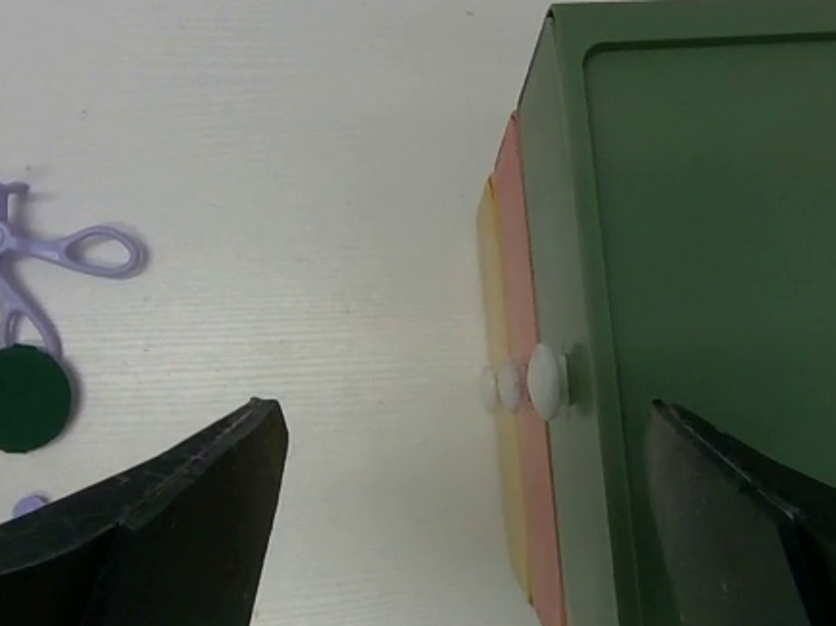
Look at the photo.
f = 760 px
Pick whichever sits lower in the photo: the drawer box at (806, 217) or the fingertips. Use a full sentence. In the photo, the fingertips appear lower than the drawer box at (806, 217).
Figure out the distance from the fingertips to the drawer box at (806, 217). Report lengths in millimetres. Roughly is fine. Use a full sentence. Right now, the drawer box at (806, 217) is 104 millimetres from the gripper tips.
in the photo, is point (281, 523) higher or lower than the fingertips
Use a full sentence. In the photo, point (281, 523) appears lower than the fingertips.
